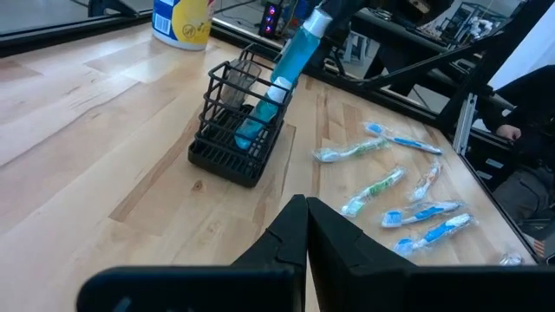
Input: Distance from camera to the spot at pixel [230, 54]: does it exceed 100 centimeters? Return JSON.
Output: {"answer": false}
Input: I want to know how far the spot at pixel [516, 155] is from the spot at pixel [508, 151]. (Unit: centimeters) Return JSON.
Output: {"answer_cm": 1.8}
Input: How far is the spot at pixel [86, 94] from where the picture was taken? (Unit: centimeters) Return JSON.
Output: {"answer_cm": 32.8}
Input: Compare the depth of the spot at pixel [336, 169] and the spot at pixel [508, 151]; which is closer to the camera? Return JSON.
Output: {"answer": "spot at pixel [336, 169]"}
